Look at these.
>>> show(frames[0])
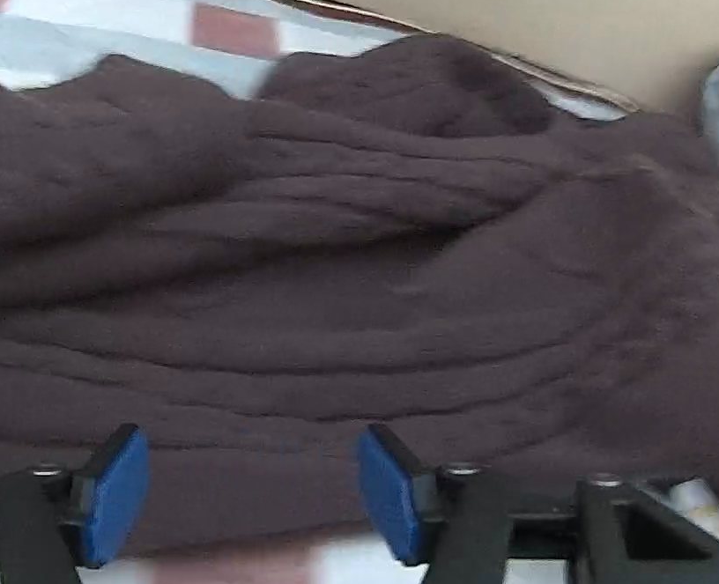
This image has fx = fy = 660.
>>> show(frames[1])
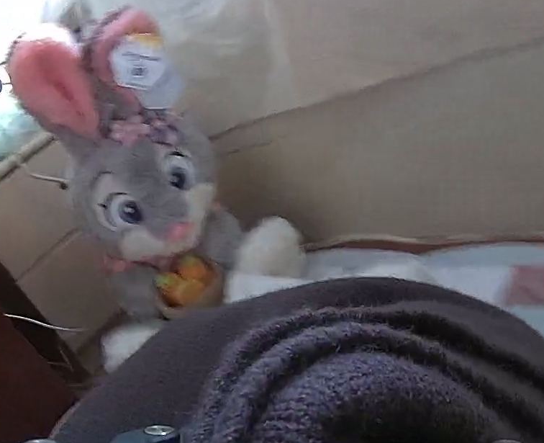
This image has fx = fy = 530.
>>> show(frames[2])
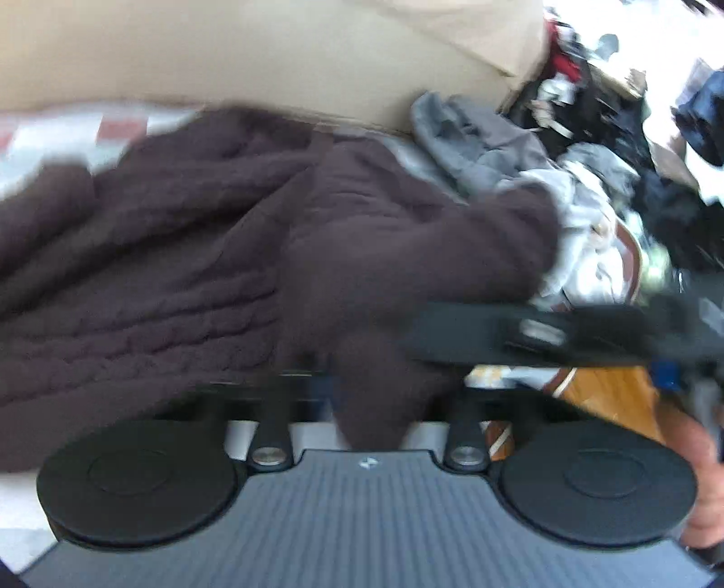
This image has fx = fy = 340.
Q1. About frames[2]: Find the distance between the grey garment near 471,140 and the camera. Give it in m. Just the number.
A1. 0.626

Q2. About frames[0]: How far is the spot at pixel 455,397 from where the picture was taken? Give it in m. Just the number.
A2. 0.305

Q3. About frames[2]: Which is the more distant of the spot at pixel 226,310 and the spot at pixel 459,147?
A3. spot at pixel 459,147

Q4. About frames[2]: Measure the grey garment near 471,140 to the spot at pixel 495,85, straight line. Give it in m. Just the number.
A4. 0.198

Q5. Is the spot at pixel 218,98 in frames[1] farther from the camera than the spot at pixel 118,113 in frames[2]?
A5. Yes

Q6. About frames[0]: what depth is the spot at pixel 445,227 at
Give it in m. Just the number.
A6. 0.365

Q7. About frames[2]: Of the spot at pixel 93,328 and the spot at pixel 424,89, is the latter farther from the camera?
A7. Yes

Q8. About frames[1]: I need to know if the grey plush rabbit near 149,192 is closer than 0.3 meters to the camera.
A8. No

